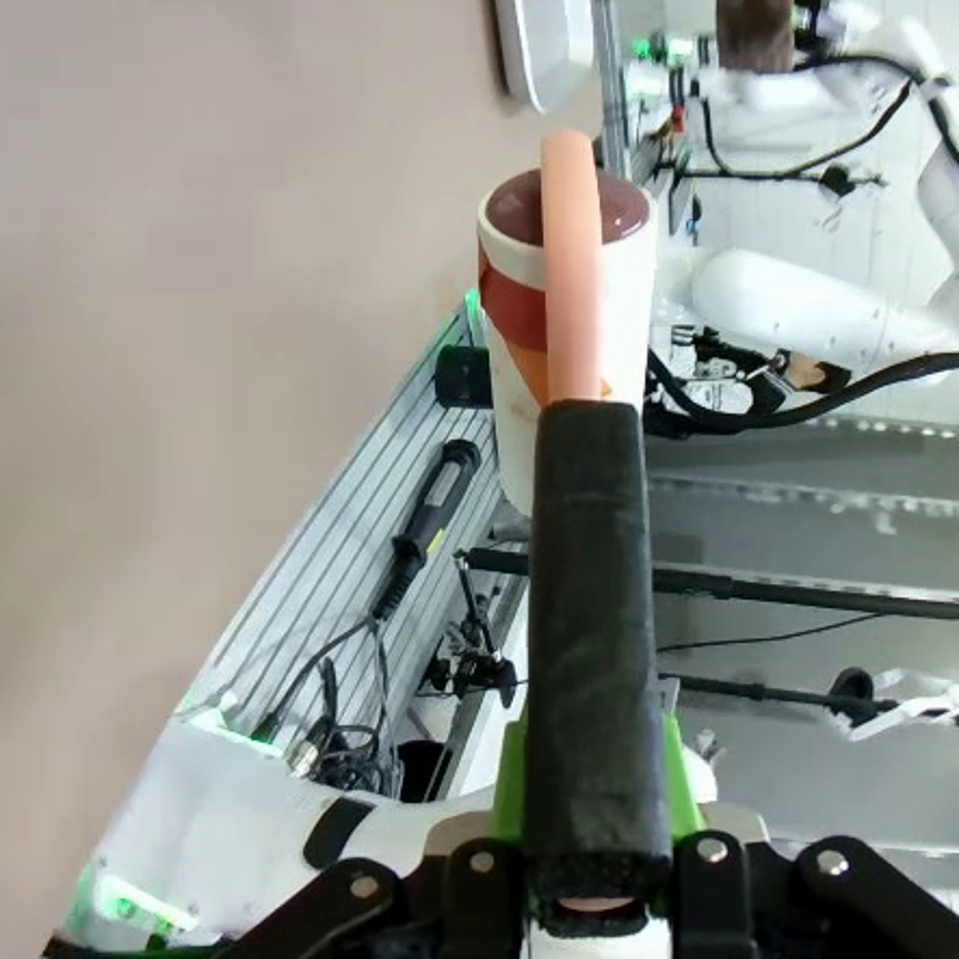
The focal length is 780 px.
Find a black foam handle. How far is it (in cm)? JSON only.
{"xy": [598, 841], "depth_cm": 9.2}
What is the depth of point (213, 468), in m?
0.368
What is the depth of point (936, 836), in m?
2.580
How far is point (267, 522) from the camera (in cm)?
41.9
